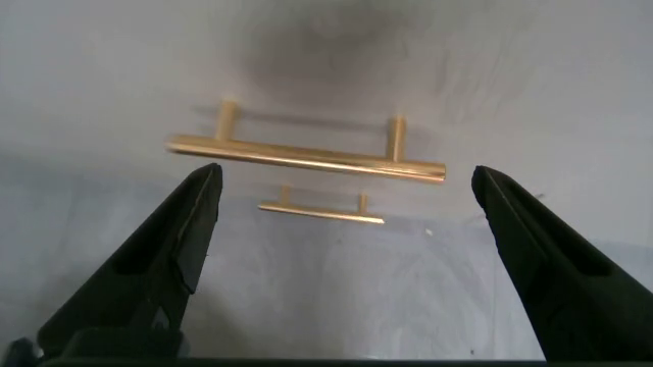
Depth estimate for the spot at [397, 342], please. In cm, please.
52 centimetres
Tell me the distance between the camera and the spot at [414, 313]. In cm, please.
52 centimetres
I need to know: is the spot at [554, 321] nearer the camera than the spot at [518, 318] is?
Yes
